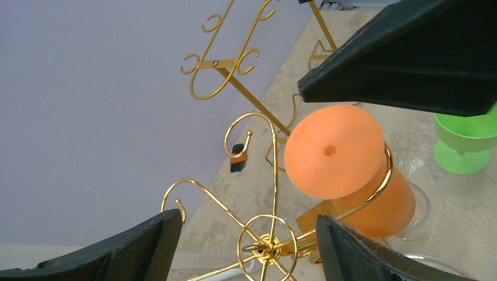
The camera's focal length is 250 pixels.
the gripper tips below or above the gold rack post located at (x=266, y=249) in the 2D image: Above.
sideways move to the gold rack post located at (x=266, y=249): 2.0 centimeters right.
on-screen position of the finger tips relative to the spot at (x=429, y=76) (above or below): Below.
